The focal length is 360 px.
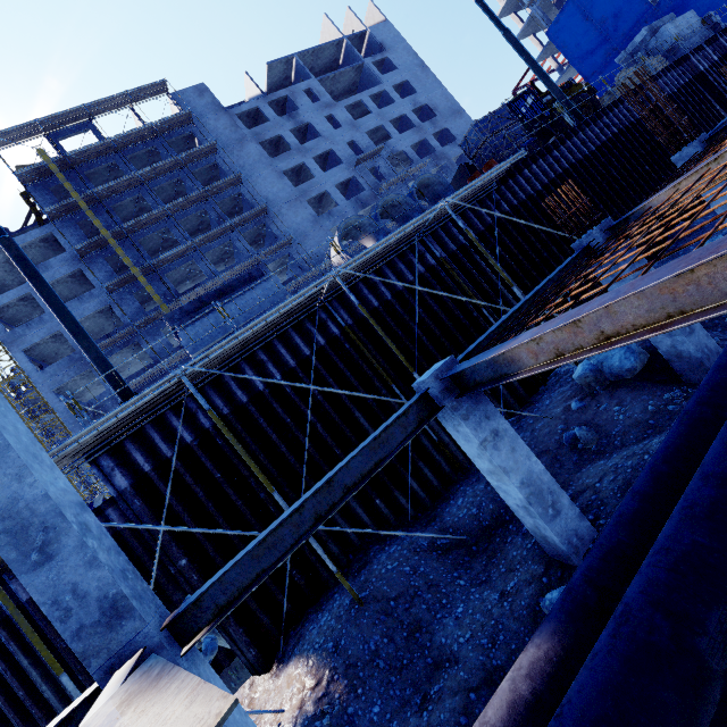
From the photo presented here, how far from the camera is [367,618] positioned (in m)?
6.74

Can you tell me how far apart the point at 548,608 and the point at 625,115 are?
2057 cm

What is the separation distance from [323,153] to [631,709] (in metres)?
47.8

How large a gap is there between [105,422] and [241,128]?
4163 centimetres

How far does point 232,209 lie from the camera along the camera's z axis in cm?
3906

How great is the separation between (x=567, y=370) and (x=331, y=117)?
150 ft

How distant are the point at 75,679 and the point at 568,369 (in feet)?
65.0

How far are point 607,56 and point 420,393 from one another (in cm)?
5690

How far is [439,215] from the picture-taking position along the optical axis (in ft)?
36.9

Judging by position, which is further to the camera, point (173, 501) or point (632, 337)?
point (173, 501)

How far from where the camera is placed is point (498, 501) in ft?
25.4

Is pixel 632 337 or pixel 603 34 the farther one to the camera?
pixel 603 34

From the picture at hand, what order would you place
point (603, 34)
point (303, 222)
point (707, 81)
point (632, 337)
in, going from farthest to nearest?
point (603, 34) > point (303, 222) > point (707, 81) > point (632, 337)

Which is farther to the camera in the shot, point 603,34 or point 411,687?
point 603,34

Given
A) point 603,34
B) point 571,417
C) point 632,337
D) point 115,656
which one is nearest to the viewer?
point 632,337

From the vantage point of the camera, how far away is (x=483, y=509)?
7.89 m

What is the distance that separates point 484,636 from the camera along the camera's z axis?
562cm

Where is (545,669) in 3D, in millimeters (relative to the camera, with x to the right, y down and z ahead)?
(1848, 3102, 3684)

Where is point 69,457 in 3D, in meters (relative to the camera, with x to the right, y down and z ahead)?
(-5.83, 1.86, 7.22)

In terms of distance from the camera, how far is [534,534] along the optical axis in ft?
19.1

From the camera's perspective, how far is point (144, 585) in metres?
4.33

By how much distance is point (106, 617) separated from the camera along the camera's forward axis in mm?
3766

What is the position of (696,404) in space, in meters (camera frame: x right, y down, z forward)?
(4.93, 0.61, 5.38)
